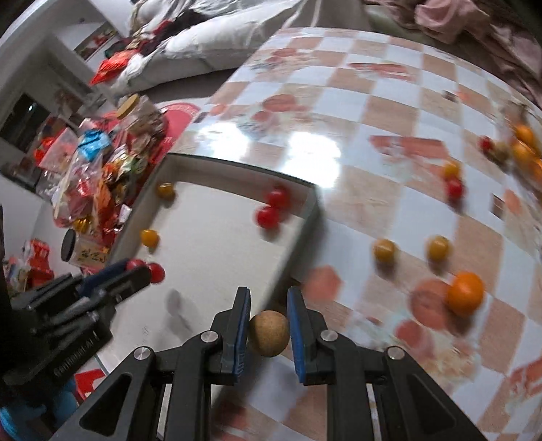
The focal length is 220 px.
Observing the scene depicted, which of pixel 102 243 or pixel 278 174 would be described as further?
pixel 102 243

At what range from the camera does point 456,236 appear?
0.15 meters

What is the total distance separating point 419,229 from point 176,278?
248mm

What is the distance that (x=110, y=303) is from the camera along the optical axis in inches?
4.39

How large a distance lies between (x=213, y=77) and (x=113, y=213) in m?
1.41

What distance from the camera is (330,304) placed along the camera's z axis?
0.17m

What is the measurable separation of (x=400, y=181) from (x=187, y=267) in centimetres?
23.6

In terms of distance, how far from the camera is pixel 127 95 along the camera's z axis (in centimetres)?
184.0

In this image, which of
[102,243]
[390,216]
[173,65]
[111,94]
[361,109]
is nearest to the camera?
[390,216]

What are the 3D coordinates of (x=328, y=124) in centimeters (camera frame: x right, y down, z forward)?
(6.9, -11.5, 24.3)

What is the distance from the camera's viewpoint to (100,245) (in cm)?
55.6

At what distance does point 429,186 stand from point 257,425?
285 mm

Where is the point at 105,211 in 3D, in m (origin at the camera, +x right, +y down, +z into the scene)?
(-0.470, -0.035, 0.509)

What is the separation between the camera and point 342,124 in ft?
0.78

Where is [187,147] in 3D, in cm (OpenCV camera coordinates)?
(-12.5, -11.2, 30.9)

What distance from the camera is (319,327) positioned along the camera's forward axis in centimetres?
8.4

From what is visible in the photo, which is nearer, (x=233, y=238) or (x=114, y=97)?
(x=233, y=238)

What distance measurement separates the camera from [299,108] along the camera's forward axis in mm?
267

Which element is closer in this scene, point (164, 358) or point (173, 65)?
point (164, 358)

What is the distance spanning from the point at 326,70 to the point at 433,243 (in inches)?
11.59

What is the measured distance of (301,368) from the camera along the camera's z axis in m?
0.07

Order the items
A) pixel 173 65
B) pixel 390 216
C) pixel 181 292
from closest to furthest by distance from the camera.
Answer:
pixel 390 216, pixel 181 292, pixel 173 65

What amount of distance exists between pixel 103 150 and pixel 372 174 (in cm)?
85.3
